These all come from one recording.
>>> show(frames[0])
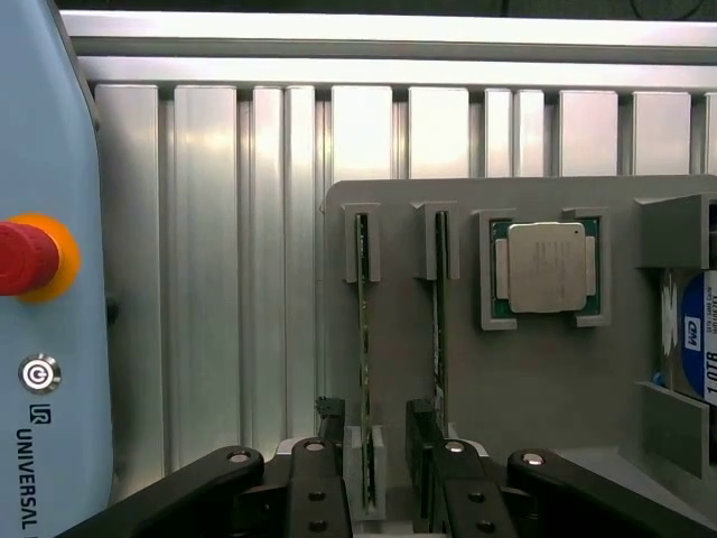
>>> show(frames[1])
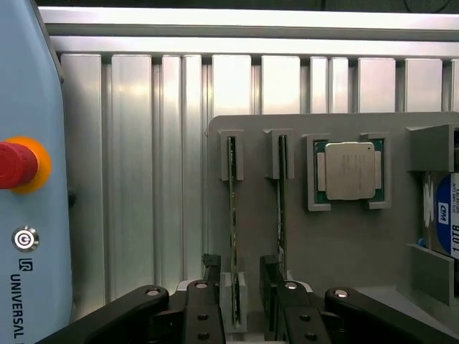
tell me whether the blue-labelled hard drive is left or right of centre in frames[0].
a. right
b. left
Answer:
a.
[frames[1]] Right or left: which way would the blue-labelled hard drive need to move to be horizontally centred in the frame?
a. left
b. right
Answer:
a.
